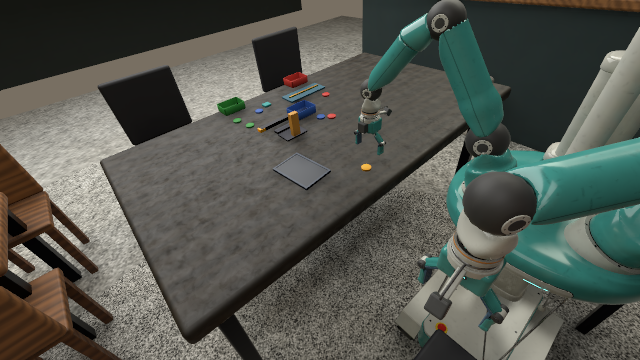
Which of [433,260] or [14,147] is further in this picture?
[14,147]

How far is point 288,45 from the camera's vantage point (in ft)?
8.009

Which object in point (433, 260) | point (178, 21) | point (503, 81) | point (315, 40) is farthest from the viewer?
point (178, 21)

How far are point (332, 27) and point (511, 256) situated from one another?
244.34 inches

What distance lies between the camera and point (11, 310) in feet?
2.930

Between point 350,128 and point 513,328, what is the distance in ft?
3.588

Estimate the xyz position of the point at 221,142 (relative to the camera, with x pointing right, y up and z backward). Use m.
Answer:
(-0.481, 0.183, -1.393)

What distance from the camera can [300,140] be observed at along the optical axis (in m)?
1.346

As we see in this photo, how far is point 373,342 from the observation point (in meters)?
1.367

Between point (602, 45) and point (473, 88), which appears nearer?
point (473, 88)

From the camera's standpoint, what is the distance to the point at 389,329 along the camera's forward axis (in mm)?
1405

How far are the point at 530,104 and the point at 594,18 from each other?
24.58 inches

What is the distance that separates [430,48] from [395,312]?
228.6cm

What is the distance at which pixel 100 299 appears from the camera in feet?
5.448

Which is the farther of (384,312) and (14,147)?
(14,147)

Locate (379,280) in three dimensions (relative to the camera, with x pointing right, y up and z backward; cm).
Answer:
(33.5, -56.5, -160.4)

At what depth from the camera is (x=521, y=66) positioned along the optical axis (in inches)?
84.47

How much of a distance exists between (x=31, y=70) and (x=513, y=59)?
22.678 feet

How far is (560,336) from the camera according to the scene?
1.319 meters

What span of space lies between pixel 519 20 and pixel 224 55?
4.506 m

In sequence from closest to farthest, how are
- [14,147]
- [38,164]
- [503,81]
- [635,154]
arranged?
[635,154]
[503,81]
[38,164]
[14,147]

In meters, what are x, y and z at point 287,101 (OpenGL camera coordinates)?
(-0.191, 0.462, -1.677)

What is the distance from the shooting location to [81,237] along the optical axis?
1957 millimetres
